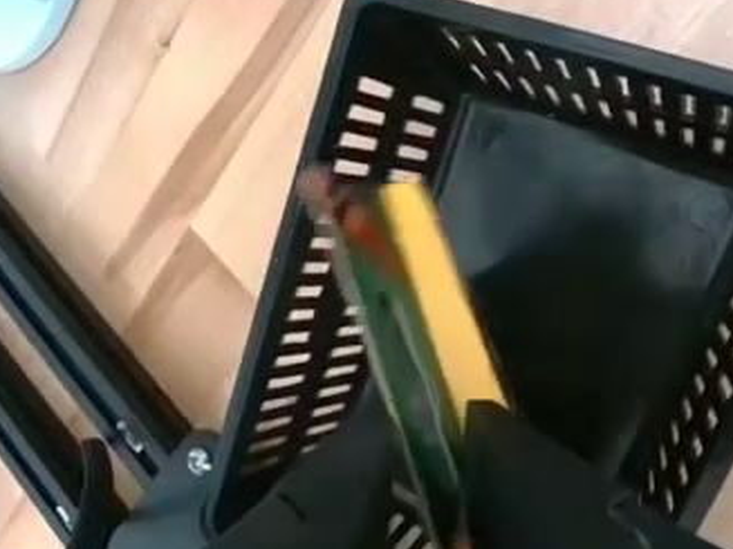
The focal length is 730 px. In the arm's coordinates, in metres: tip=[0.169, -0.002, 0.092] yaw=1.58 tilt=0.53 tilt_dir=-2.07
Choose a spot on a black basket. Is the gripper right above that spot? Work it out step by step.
Black basket: pixel (655, 184)
Spot straight below the gripper: (423, 433)
Offset right in the image ≈ 0.022 m
Offset up in the image ≈ 0.043 m
Image right, in the arm's axes = (cos(yaw), sin(yaw)) = (cos(1.58), sin(1.58)) = (-0.009, 1.000)
Image up, in the arm's axes = (-sin(yaw), cos(yaw)) = (-1.000, -0.009)
Move = offset right · image right + offset up · image up = 0.022 · (-0.009, 1.000) + 0.043 · (-1.000, -0.009) = (-0.043, 0.022) m
Target = tip + move = (0.169, -0.002) + (-0.043, 0.022) = (0.126, 0.020) m
Length of the move = √((-0.043)² + 0.022²) = 0.048 m
Lined up (within 0.02 m)? 0.048 ≥ 0.02, so no
